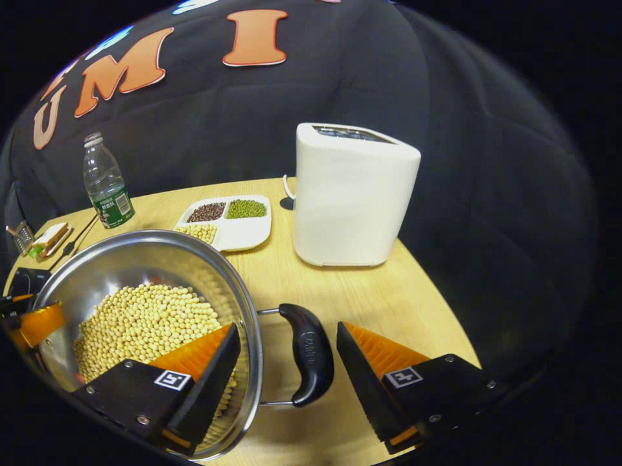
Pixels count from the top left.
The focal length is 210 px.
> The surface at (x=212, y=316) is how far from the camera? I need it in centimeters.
It's about 16.1 cm away.
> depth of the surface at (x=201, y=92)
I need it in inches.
Roughly 13.9 in.
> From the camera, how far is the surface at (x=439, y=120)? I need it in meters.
Around 0.452 m.
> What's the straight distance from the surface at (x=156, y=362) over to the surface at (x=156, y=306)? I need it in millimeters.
Best guess: 122 mm.
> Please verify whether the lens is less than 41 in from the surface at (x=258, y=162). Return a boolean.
true
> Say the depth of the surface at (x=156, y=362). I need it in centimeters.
Estimated at 6.4 cm.
